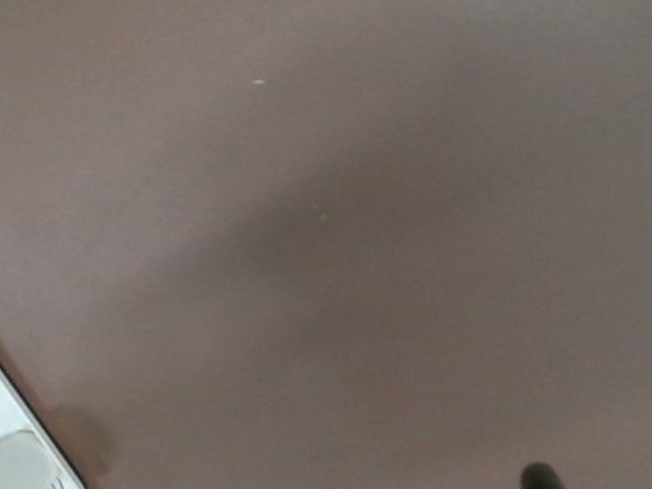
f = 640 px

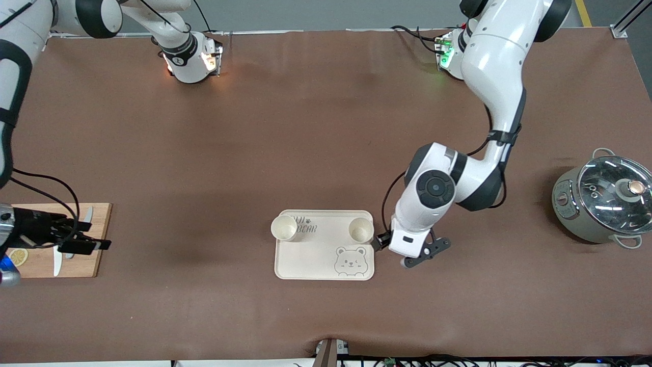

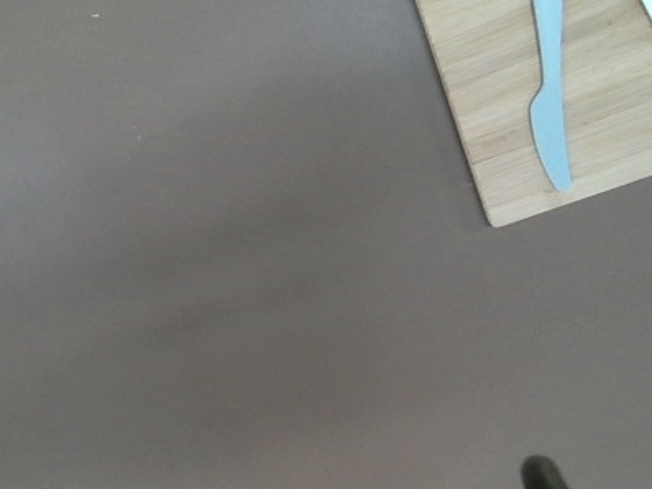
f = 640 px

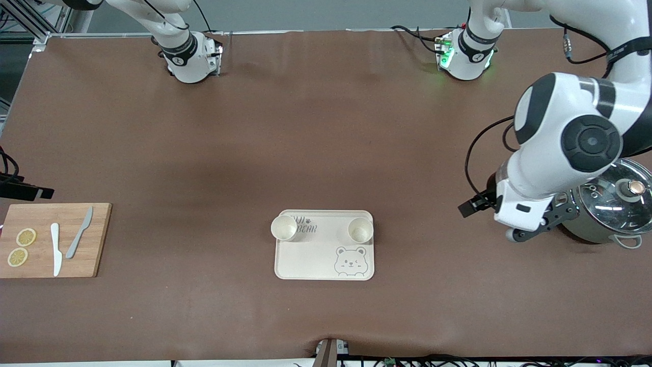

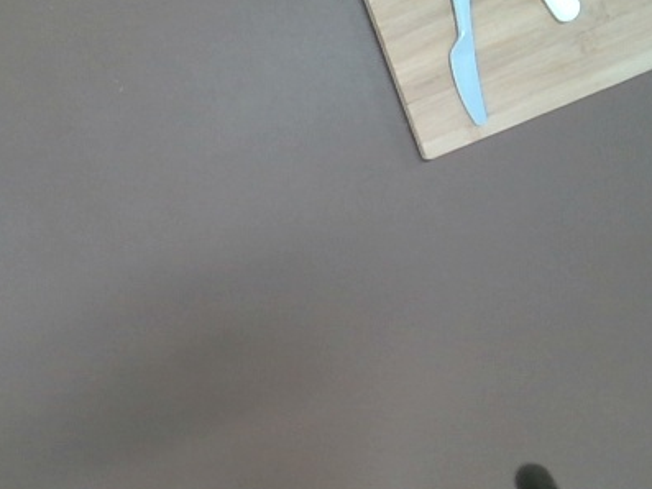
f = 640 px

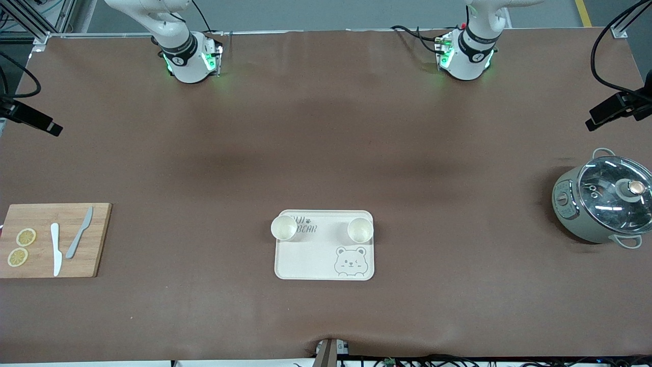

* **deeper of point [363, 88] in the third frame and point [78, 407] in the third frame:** Point [78, 407] in the third frame.
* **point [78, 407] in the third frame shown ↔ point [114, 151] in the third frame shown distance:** 25.9 centimetres.
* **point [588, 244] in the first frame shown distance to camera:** 40.9 centimetres.
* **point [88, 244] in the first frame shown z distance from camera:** 47.8 centimetres.
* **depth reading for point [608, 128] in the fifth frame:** 62.8 centimetres.
